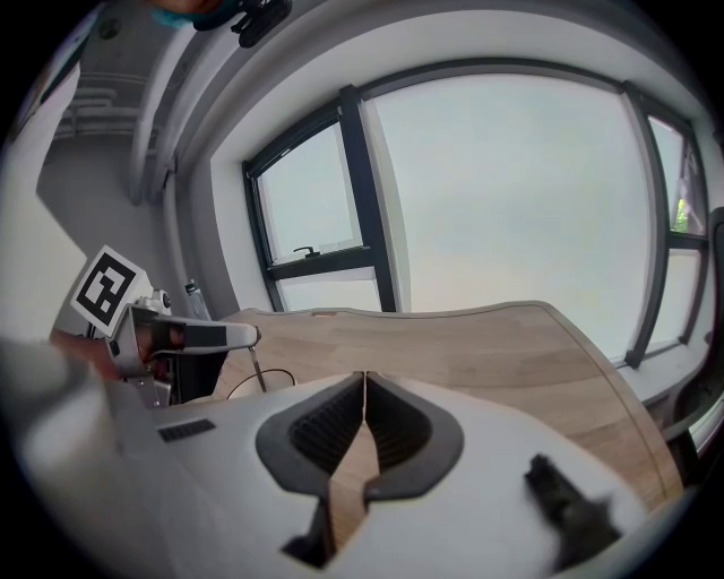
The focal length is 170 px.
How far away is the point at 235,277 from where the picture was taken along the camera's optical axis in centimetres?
98.2

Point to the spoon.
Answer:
[259,370]

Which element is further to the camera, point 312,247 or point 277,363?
point 312,247

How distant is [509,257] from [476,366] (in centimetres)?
66.2

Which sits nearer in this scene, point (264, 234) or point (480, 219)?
point (480, 219)

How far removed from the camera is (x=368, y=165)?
655mm

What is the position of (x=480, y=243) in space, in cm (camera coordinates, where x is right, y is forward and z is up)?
(51.0, 66.2, 20.0)

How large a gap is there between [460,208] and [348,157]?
559 mm

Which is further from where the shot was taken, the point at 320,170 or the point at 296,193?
the point at 296,193

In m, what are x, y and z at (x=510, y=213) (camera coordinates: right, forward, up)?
(0.623, 0.564, 0.324)

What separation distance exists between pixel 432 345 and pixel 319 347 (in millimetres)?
249

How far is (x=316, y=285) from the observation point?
1.093 meters

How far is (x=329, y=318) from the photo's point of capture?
0.550 metres

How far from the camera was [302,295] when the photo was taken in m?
1.175

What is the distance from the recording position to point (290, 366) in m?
0.323

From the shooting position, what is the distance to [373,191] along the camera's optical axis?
2.249ft

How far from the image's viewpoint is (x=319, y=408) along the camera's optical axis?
2.62 inches

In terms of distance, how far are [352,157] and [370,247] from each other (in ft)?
1.411
